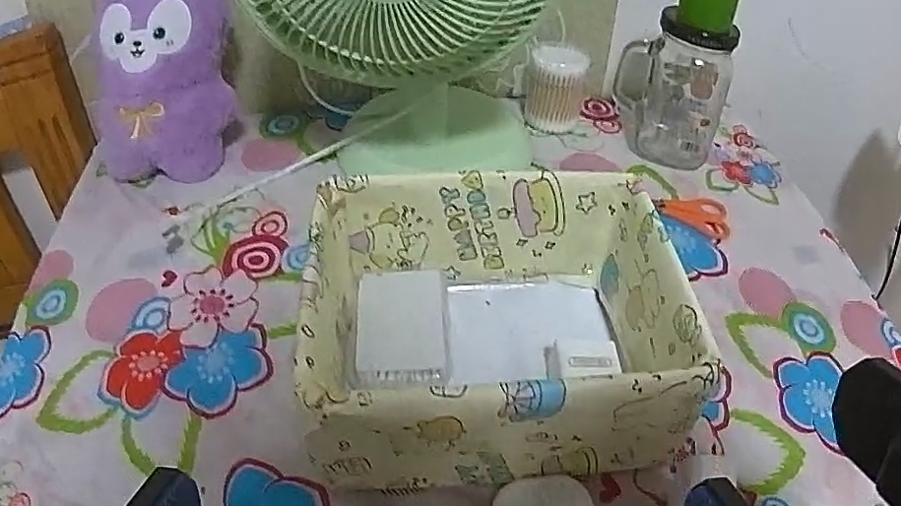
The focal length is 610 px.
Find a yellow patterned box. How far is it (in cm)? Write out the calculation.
Pixel: (497, 225)
Edges: (497, 172), (511, 479)
Apparent span = sqrt((511 - 497)^2 + (479 - 172)^2) = 307 px
True span: about 17.7 cm
Depth = focal length * true span / apparent span = 610 * 17.7 / 307 = 35.2 cm
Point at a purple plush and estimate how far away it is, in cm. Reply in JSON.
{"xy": [169, 105], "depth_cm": 45.9}
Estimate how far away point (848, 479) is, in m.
0.317
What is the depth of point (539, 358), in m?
0.375
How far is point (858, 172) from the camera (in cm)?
76.0
